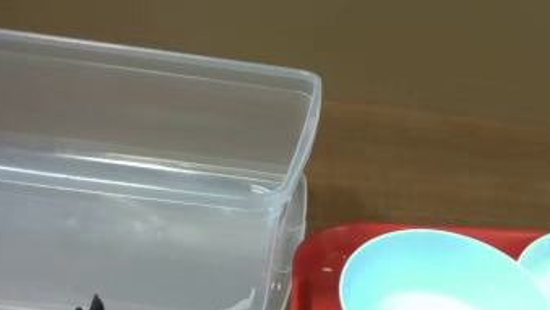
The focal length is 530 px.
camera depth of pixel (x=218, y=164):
46.3 centimetres
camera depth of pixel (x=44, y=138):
48.3 centimetres
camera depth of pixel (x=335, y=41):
58.6 centimetres
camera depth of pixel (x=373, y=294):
31.8 centimetres
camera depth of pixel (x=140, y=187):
25.4 centimetres
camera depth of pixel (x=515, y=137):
54.8 centimetres
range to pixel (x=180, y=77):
42.5 centimetres
